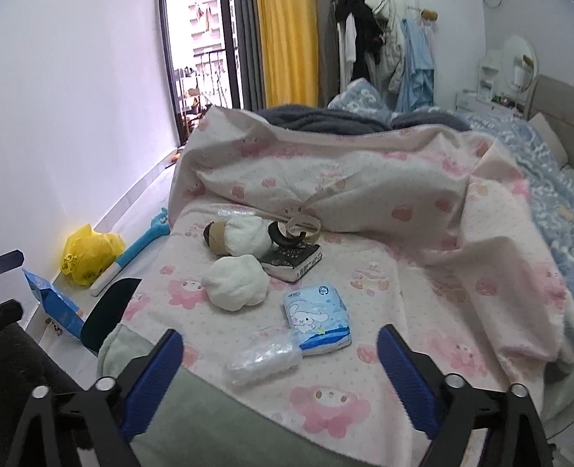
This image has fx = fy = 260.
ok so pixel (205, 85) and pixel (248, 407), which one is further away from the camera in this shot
pixel (205, 85)

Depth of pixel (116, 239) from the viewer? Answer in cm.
103.4

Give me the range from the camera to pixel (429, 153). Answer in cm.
32.6

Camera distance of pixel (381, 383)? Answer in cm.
20.0

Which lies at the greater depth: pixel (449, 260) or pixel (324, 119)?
pixel (324, 119)

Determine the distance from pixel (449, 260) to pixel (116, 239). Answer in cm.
125.3

